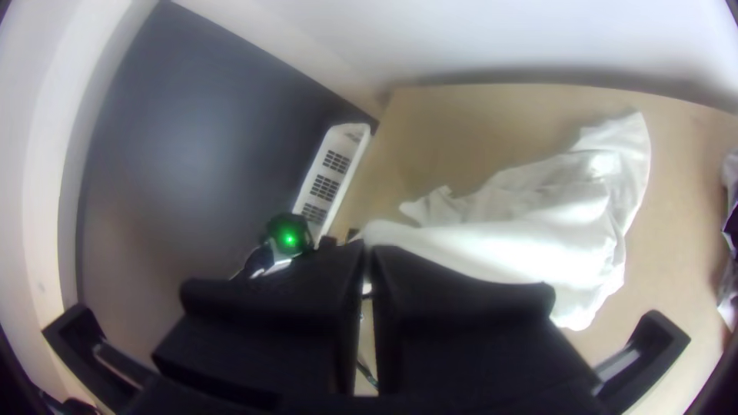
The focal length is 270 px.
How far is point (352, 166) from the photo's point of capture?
88.2cm

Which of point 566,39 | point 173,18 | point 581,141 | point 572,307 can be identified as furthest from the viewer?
point 173,18

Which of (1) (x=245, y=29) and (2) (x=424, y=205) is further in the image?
(1) (x=245, y=29)

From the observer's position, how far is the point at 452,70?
808mm

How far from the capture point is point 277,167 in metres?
1.625

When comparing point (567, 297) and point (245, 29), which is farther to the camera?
point (245, 29)

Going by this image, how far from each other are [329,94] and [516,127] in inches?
57.43

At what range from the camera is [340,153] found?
1.246 metres

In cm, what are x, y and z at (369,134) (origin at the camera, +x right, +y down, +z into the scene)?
(-0.1, -14.1, 88.6)

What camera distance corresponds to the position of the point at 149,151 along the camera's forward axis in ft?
3.818

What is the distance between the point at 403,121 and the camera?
78.9 centimetres

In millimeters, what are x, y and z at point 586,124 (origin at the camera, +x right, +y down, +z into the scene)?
(399, -97, 357)

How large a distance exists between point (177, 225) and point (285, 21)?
1338 mm

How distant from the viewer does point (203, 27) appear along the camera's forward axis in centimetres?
119.9

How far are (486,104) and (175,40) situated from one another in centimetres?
169.4

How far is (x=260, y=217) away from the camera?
1.611 m

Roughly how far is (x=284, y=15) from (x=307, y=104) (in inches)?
30.70

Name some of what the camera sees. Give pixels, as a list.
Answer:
- shirt (531,238)
